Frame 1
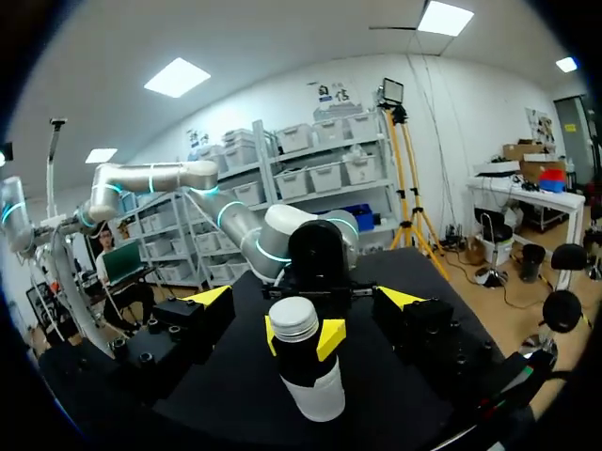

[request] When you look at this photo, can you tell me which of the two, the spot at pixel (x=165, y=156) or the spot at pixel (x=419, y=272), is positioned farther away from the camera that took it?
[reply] the spot at pixel (x=165, y=156)
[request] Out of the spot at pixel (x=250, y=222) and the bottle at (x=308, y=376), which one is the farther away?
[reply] the spot at pixel (x=250, y=222)
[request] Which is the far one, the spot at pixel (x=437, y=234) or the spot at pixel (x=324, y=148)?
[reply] the spot at pixel (x=437, y=234)
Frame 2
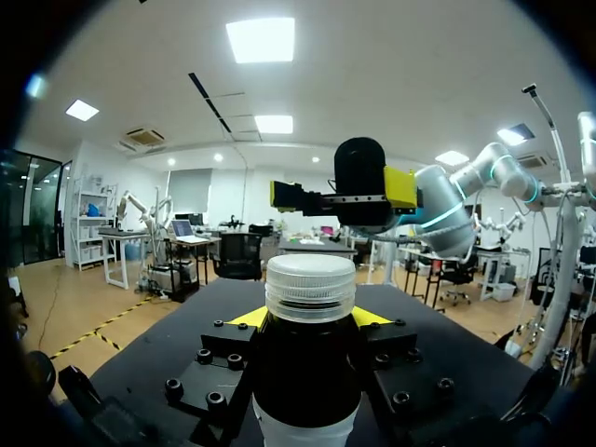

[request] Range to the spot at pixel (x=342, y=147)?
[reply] 0.25 m
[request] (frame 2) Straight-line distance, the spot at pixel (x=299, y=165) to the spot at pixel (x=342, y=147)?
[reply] 4.38 m
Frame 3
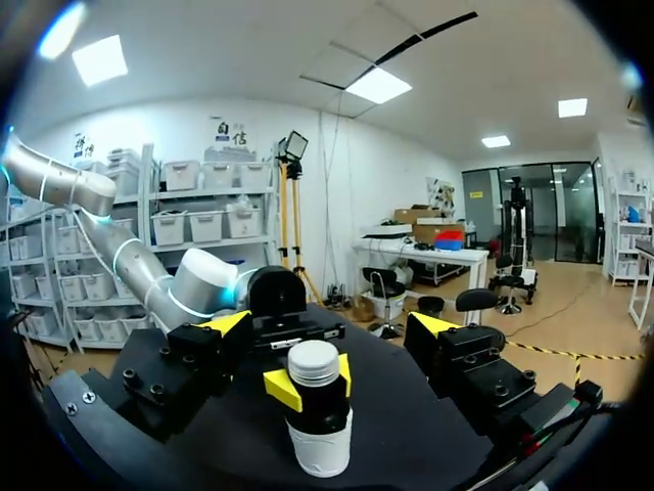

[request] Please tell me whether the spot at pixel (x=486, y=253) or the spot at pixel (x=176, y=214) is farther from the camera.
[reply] the spot at pixel (x=486, y=253)
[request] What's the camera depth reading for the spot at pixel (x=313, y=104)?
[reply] 2.39 m
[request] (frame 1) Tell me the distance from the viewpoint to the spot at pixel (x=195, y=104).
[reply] 2.19 m
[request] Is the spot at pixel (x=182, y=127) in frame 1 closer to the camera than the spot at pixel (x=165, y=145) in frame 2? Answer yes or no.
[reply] yes
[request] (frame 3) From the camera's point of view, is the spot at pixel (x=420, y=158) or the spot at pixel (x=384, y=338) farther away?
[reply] the spot at pixel (x=420, y=158)
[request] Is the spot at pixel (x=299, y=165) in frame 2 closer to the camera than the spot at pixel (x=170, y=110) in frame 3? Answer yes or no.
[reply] no
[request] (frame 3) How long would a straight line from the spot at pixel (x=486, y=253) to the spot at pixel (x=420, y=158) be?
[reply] 2.74 m
